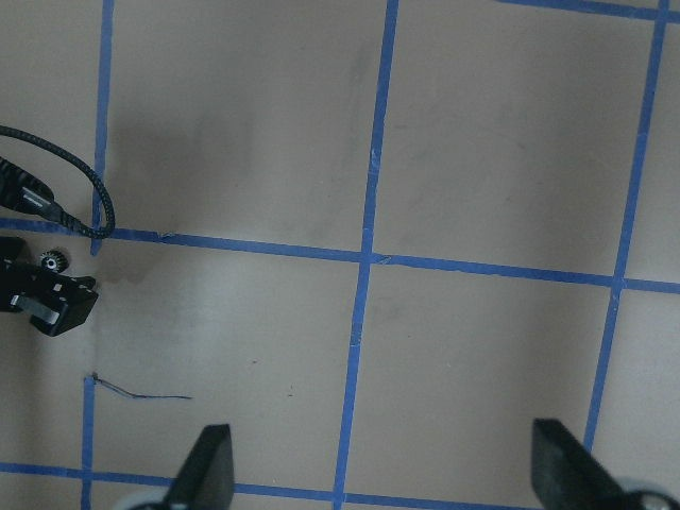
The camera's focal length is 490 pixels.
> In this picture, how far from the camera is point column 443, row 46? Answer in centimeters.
Close to 43.1 centimeters.
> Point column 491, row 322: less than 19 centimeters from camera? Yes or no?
No.
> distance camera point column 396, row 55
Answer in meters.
Point column 396, row 55 sits about 0.431 meters away.
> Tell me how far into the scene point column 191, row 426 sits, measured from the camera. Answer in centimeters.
Roughly 47.5 centimeters from the viewpoint.
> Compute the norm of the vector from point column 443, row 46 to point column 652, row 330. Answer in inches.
Around 13.0 inches, point to point.
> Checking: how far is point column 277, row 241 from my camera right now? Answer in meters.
Estimated at 0.452 meters.
